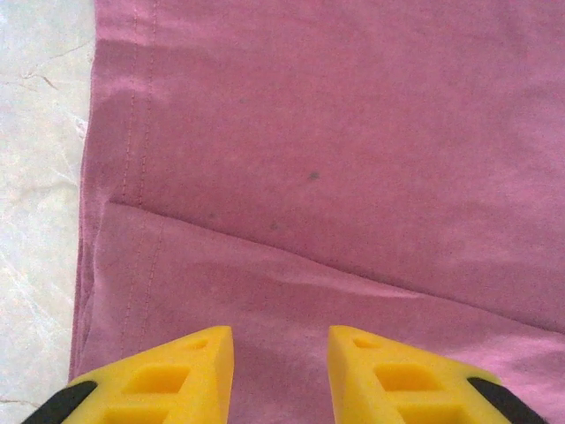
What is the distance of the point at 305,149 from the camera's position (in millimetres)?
133

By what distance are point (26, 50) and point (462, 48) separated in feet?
0.542

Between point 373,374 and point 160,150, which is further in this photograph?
point 160,150

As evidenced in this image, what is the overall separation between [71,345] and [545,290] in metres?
0.191

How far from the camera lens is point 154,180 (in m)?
0.131

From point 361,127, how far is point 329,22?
0.042 m

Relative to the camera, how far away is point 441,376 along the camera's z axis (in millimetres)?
64

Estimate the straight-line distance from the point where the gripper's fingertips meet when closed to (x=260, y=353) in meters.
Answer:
0.047

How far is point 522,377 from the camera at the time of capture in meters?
0.141

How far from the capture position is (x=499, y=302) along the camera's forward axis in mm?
140

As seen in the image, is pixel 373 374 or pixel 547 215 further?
pixel 547 215

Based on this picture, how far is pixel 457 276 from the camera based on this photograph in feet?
0.456

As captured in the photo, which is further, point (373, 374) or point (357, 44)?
point (357, 44)

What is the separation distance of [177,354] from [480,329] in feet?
0.406

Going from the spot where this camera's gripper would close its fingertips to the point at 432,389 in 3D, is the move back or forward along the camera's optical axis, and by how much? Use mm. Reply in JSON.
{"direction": "back", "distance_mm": 30}

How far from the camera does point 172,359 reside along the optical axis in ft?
0.234

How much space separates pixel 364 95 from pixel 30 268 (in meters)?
0.144

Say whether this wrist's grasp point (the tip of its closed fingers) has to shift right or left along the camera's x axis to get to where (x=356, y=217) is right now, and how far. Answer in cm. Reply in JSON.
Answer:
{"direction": "right", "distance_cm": 3.0}

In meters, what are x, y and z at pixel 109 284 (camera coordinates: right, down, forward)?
(-0.064, 0.027, 0.131)

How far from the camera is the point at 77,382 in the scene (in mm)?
64

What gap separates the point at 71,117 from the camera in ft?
0.421

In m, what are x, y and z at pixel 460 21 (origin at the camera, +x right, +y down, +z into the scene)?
(0.072, -0.075, 0.134)

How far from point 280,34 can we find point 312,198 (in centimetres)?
6.3

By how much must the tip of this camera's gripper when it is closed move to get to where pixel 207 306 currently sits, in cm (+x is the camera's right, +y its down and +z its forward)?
(-2.7, 0.0, 4.0)

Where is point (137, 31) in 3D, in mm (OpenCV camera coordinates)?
(-52, -68, 128)
